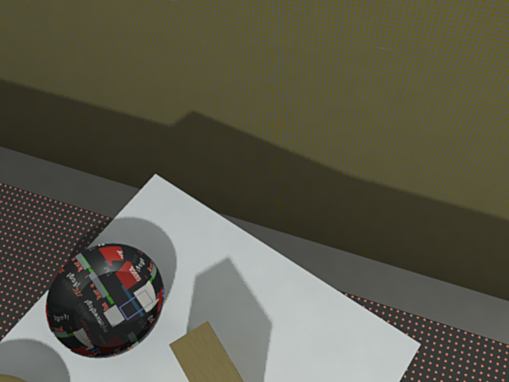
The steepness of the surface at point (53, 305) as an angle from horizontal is 70°.
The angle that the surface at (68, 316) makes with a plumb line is 44°.
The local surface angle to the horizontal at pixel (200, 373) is 0°.
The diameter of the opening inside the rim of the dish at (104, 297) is 6 inches.
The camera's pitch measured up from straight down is 30°.
